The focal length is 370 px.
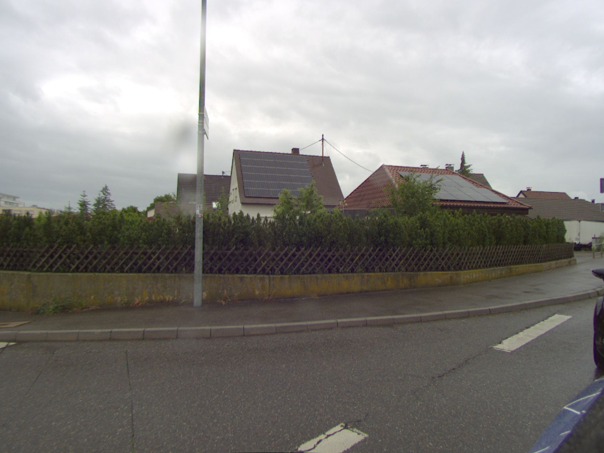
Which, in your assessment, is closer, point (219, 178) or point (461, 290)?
point (461, 290)

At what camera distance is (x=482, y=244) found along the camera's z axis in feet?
34.1

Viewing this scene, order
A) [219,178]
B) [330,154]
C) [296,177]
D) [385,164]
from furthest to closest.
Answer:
[219,178]
[330,154]
[296,177]
[385,164]

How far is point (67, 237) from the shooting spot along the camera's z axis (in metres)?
7.54

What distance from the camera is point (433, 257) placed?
980 cm

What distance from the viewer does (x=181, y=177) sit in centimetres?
5147

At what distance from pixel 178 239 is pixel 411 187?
983 cm

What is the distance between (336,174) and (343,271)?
2697cm

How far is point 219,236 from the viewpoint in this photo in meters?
7.99

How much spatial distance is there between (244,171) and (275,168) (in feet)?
9.65

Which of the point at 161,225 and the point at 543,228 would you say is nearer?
the point at 161,225

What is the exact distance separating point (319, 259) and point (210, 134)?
3407 mm

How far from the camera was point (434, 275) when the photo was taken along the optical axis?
30.5 feet

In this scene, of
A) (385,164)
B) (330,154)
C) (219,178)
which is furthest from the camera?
(219,178)

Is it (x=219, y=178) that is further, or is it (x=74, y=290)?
(x=219, y=178)

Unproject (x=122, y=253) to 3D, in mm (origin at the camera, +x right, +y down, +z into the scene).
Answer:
(-3763, 545, 7589)

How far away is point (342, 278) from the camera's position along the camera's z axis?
8.38 metres

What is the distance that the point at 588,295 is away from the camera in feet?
28.6

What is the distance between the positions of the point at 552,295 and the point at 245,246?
6.49 metres

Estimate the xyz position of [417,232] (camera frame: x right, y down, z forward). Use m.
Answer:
(2.83, 0.14, 9.47)

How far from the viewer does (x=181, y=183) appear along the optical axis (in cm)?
5069

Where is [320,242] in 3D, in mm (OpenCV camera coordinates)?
(399, 346, 8448)

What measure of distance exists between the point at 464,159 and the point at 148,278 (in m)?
45.4
